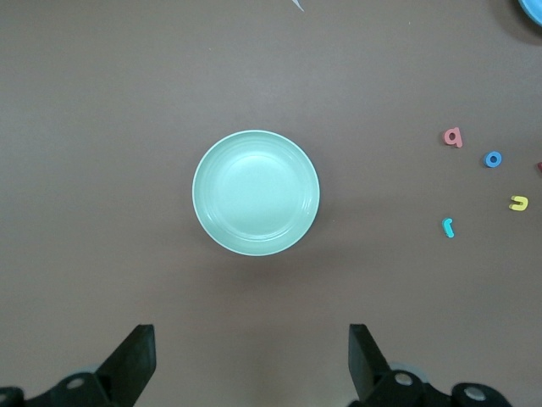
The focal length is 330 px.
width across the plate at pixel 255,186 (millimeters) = 196
